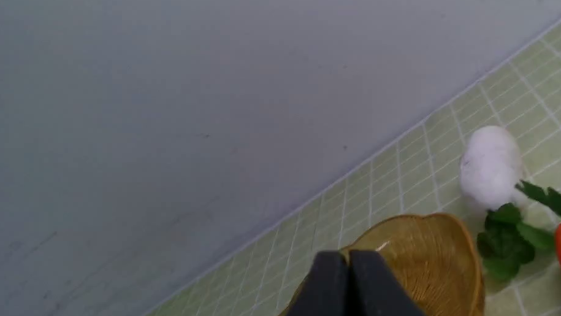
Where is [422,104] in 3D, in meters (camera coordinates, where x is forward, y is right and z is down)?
(0.784, 0.204, -0.077)

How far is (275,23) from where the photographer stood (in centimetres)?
74.5

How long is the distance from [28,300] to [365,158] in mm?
662

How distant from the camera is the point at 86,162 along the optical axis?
882 millimetres

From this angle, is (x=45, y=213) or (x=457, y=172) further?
(x=45, y=213)

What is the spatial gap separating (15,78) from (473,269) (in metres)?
0.684

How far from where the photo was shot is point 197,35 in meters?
0.764

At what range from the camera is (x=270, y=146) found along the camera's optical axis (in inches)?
33.14

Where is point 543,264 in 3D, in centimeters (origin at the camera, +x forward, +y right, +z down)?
(40.4, 19.7, 8.0)

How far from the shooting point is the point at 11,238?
971mm

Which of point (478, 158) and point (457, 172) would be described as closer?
point (478, 158)

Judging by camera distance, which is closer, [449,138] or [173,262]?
[449,138]

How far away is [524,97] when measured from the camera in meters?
0.621

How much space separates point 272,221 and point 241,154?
132 mm

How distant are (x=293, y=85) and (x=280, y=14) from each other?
0.336ft

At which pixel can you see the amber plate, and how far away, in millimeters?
(428, 267), 502 millimeters

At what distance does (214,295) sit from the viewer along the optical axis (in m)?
0.876

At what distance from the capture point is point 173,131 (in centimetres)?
84.2
